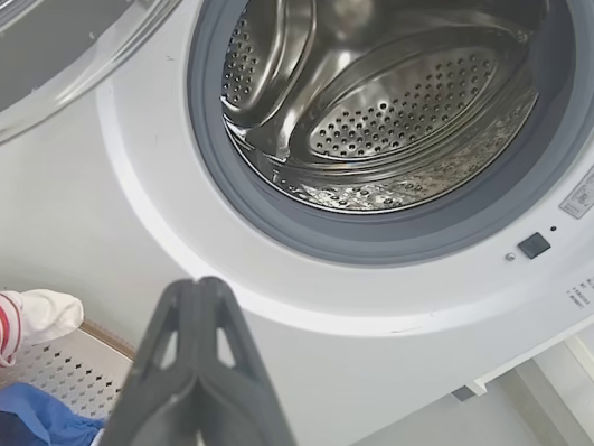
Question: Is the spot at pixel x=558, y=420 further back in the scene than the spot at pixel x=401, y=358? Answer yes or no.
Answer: Yes.

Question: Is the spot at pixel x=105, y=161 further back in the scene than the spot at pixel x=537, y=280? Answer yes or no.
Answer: No.

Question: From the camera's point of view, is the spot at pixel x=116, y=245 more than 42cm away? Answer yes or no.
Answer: Yes.

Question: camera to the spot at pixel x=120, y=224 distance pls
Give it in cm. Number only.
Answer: 53.3

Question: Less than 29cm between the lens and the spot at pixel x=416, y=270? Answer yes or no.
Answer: No.

